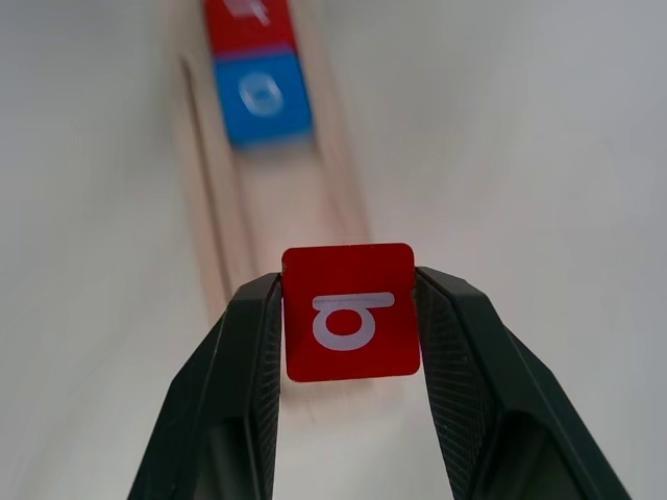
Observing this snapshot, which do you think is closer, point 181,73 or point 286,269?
point 286,269

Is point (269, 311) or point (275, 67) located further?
point (275, 67)

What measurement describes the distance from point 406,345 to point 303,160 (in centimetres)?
8.4

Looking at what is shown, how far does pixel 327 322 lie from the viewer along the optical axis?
0.324 ft

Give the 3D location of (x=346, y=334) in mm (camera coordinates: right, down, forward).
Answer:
(5, 20, 99)

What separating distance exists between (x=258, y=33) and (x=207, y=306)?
106mm

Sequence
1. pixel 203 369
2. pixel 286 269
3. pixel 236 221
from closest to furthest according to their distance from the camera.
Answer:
1. pixel 203 369
2. pixel 286 269
3. pixel 236 221

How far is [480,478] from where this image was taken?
0.208 feet

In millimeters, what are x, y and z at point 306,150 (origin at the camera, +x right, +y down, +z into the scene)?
(-8, -38, 156)

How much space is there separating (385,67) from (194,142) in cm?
8.1

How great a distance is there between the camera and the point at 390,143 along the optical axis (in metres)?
0.16

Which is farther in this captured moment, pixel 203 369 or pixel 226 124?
pixel 226 124

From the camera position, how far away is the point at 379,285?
100mm

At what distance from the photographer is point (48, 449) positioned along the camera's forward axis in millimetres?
139

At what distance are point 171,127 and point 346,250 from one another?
10.1cm

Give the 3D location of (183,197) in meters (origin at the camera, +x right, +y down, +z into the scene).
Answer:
(-0.054, -0.020, 0.156)

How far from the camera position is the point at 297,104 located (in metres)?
0.16

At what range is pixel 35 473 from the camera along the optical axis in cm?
13.8

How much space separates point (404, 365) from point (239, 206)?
8.8 cm

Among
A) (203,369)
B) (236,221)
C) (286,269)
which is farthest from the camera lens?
(236,221)

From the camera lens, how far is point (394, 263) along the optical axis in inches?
3.98

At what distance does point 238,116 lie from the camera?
15.6cm

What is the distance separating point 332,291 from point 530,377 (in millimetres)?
49
